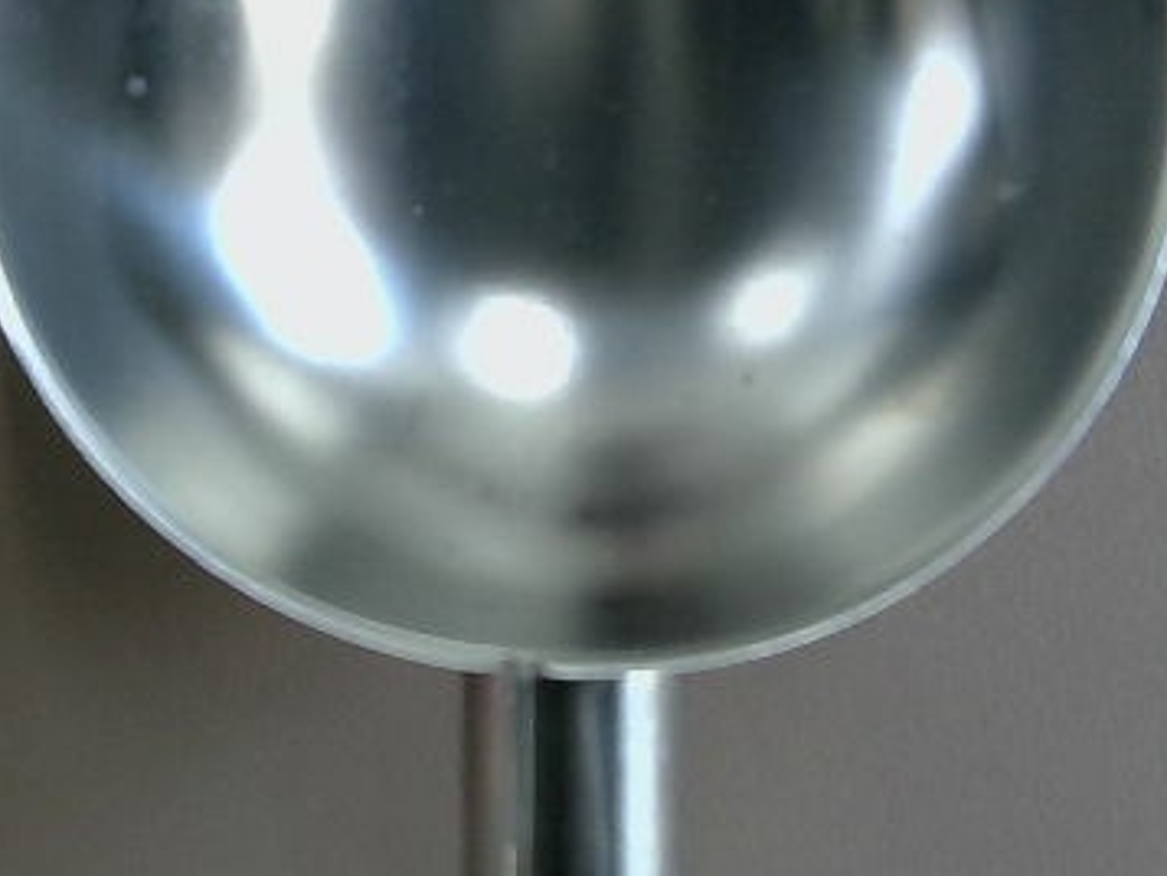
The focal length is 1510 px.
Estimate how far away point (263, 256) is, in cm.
13.3
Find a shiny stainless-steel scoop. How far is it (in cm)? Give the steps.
Location: (576, 112)
Endpoints: (70, 431), (1080, 431)
Apparent size = 1080 - 70 = 1010 px
True size ≈ 8.5 cm
Depth = focal length × true size / apparent size = 1510 × 8.5 / 1010 = 12.7 cm
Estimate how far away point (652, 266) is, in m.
0.137
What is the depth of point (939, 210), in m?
0.135
